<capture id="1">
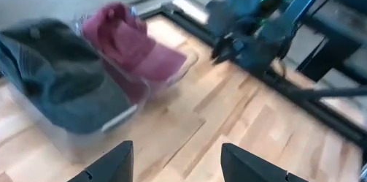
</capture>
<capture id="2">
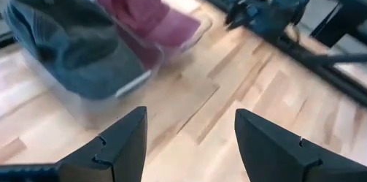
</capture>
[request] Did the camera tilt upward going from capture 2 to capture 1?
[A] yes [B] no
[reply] A
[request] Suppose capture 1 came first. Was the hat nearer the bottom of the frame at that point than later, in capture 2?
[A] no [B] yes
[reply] B
